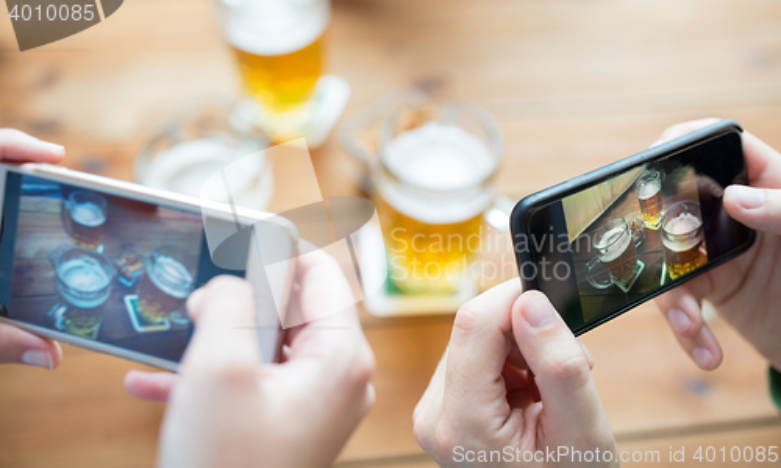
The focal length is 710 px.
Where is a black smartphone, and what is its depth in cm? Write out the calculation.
Position in the image: (633, 226)
Edge pixels: (524, 283), (745, 170)
Size in the image = sqrt((745 - 524)^2 + (283 - 170)^2) = 248 px
Physical size: about 13.2 cm
Depth = focal length * physical size / size in the image = 710 * 13.2 / 248 = 37.8 cm
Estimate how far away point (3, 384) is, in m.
0.457
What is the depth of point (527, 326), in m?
0.335
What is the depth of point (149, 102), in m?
0.551
